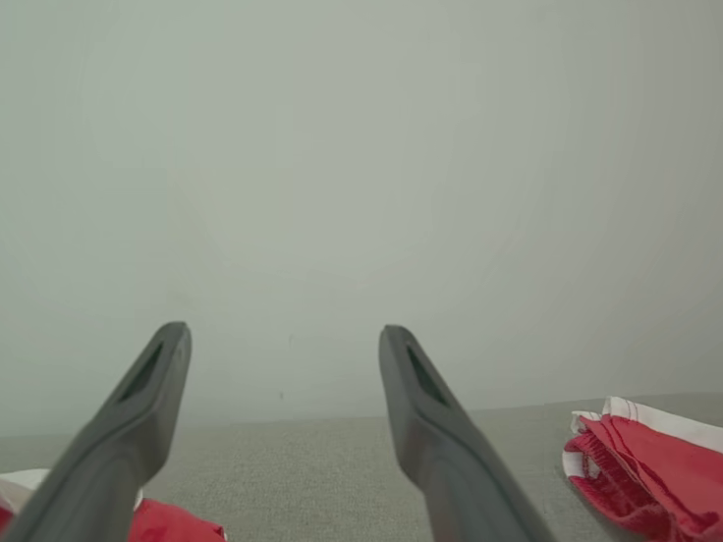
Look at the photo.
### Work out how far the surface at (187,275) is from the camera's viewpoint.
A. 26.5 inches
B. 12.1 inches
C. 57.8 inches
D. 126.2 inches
A

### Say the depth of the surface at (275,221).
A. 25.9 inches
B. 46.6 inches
A

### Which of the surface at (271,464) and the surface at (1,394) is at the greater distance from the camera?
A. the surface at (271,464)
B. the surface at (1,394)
B

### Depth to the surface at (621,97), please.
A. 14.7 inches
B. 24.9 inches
B

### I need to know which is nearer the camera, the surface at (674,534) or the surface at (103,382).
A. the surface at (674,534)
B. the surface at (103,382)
A

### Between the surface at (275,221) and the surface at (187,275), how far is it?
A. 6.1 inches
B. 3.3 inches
A

